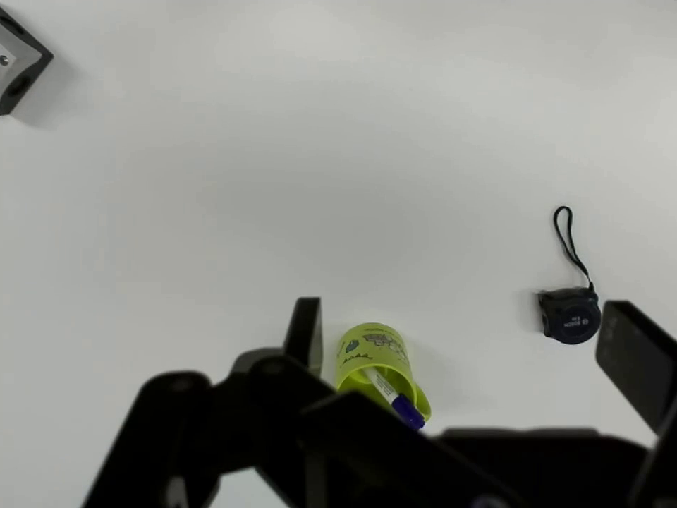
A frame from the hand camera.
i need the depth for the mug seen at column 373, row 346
It's 0.555 m away.
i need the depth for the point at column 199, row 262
It's 0.589 m away.
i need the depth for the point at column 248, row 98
It's 0.532 m away.
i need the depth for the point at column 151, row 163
It's 0.557 m away.
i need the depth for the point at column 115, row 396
It's 0.648 m away.
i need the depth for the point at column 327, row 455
It's 0.092 m away.
